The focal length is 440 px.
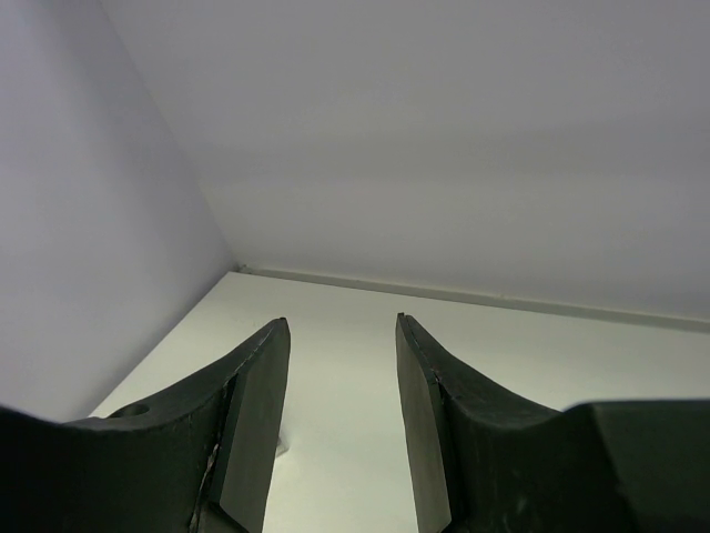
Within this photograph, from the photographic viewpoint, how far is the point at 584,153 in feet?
1.809

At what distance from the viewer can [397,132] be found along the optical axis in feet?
2.123

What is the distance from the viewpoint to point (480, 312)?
2.397 feet

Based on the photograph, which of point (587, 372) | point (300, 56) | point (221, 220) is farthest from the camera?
point (221, 220)

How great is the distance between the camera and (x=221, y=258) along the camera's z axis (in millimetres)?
1009

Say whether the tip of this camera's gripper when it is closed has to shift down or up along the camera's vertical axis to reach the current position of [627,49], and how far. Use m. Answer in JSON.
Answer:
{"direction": "up", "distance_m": 0.256}

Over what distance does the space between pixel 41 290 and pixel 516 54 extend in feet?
2.521

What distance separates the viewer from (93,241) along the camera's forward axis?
2.465ft

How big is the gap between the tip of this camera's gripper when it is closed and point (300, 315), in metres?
0.696

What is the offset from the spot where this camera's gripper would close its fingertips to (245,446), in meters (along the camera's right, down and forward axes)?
(-0.017, 0.016, -0.062)

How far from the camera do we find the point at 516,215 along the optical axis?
0.648 m

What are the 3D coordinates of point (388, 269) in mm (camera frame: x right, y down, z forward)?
(60, -1, 834)

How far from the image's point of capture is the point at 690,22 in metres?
0.432

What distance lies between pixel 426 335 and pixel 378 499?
1.589ft

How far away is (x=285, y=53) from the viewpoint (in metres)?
0.645

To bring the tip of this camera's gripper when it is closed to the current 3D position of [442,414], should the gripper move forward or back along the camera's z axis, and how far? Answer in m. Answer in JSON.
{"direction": "back", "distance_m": 0.080}

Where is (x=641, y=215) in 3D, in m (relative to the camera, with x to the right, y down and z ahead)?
(0.372, -0.070, 0.567)

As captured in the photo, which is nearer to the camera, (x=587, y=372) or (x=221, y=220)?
(x=587, y=372)

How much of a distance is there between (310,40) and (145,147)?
39.6 cm

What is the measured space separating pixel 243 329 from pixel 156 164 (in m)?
0.358

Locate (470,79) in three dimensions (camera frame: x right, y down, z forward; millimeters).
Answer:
(145, -242, 556)

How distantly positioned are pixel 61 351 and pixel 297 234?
458 mm

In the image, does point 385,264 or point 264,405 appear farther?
point 385,264

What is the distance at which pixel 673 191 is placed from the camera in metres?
0.533

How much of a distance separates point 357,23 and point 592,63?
0.293 m

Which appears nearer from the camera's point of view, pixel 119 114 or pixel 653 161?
pixel 653 161

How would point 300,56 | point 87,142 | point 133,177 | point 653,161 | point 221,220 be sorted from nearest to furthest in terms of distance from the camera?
1. point 653,161
2. point 300,56
3. point 87,142
4. point 133,177
5. point 221,220
